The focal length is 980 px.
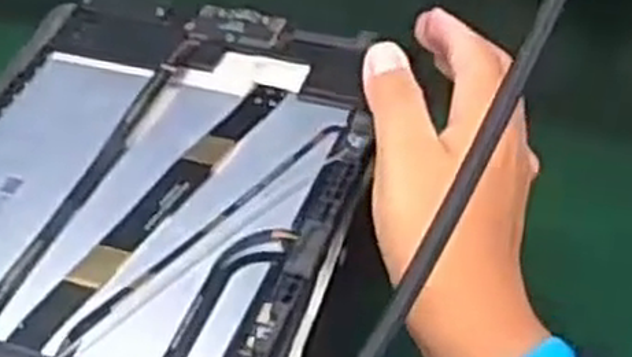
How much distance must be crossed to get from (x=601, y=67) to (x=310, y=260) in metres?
0.611

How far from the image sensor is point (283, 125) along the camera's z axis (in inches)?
14.71

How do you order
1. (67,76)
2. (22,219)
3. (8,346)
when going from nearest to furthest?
(8,346)
(22,219)
(67,76)

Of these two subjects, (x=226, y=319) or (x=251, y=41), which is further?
(x=251, y=41)

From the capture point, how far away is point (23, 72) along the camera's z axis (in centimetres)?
40.5

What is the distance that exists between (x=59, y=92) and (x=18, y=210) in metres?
0.062

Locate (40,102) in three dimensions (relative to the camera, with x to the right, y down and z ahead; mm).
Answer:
(-109, -30, 392)

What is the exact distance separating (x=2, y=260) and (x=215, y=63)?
12.2 cm

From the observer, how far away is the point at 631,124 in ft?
2.873

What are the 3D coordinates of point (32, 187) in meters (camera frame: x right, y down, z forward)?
(-0.105, 0.003, 0.362)

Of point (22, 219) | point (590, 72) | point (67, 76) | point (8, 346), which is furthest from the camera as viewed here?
point (590, 72)

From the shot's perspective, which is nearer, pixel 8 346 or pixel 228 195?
pixel 8 346

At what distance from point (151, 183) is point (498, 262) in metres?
0.127

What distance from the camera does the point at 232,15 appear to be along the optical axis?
1.387 feet

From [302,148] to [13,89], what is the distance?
12.5 centimetres

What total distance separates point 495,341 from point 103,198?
5.77 inches

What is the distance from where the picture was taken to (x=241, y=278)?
0.321m

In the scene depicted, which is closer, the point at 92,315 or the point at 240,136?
the point at 92,315

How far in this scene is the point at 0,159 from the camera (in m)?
0.372

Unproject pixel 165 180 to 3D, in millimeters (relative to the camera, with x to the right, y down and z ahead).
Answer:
(-55, 1, 357)

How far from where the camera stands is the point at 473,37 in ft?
1.187

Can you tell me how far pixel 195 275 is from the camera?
32.5 centimetres

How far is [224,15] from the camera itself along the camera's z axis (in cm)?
42.3
